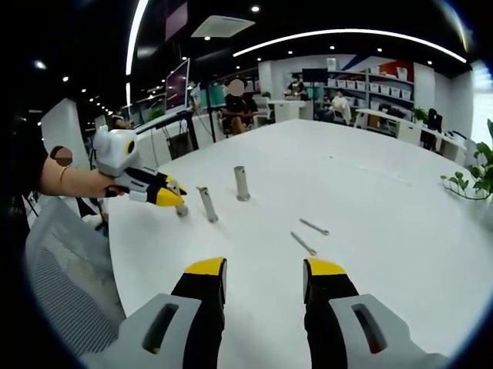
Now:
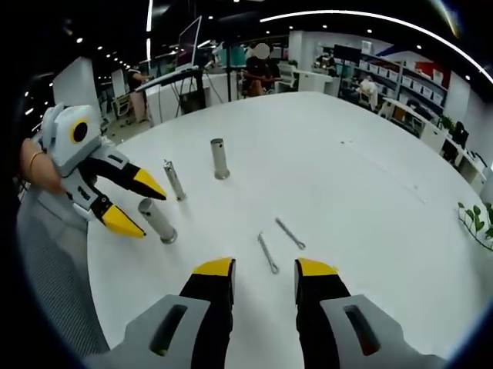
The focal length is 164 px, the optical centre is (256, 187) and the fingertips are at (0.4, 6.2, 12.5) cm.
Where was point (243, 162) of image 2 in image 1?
[257, 185]
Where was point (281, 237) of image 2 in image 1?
[309, 230]
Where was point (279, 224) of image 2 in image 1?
[303, 222]
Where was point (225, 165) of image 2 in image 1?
[246, 188]
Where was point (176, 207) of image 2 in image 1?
[211, 227]
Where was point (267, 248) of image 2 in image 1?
[301, 239]
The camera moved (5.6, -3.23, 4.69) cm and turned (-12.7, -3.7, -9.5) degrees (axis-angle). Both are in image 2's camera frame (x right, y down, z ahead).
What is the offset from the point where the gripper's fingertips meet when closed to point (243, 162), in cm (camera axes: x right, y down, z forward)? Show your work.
Match in image 1: (257, 185)
Lens distortion: small
Corrected for the turn = (257, 185) rotated by (12.7, 3.7, 9.5) degrees = (271, 149)
Shift in x = 271 − 243 = 28 px
Pixels from centre = 271 − 256 = 15 px
Depth = (focal length × move right − pixels from centre × move ahead) / shift = (164 × 5.6 − 15 × 4.69) / 28 = (918.4 − 70.35) / 28 = 848.05 / 28 = 30.3 cm
Right of the camera = (x − centre x) × depth / focal length = (243 − 256) × 30.3 / 164 = -2.4 cm
Down from the camera = (y − centre y) × depth / focal length = (162 − 187) × 30.3 / 164 = -4.6 cm
Offset = (right, down, depth) − fingertips = (-2.4, -4.6, 30.3) − (0.4, 6.2, 12.5) = (-2.8, -10.8, 17.8) cm
Between the fingers? no
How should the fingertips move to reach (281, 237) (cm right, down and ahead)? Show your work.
Match in image 1: (309, 230)
Lens distortion: too large to triangulate
Estimated depth ≈ 18.6 cm
Right of the camera ≈ 2.9 cm
Down from the camera ≈ 5.9 cm
Offset = (right, down, depth) − fingertips = (2.9, 5.9, 18.6) − (0.4, 6.2, 12.5) = (2.5, -0.3, 6.1) cm
Between the fingers? no
